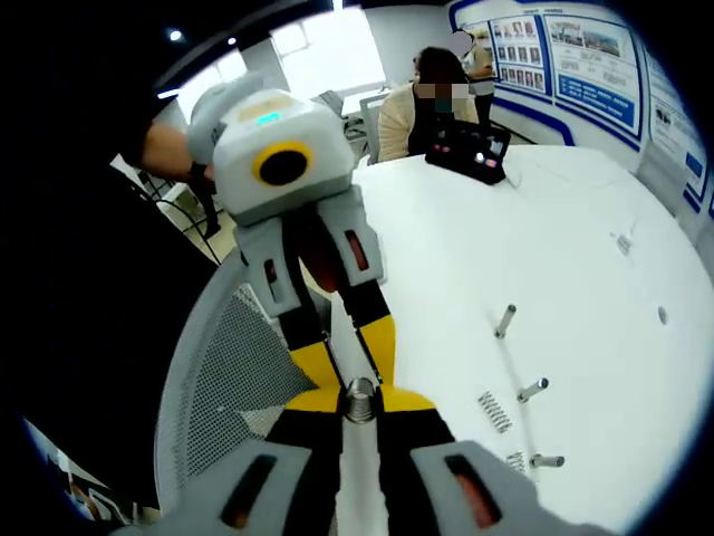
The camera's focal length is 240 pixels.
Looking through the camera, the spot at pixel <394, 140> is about 815 mm away.
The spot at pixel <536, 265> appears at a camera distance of 294 mm.
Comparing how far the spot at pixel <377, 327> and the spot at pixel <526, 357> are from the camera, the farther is the spot at pixel <526, 357>.
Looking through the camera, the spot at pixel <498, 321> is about 262 mm away.
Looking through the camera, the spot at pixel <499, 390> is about 208 mm away.
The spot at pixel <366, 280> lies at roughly 132 mm from the camera.
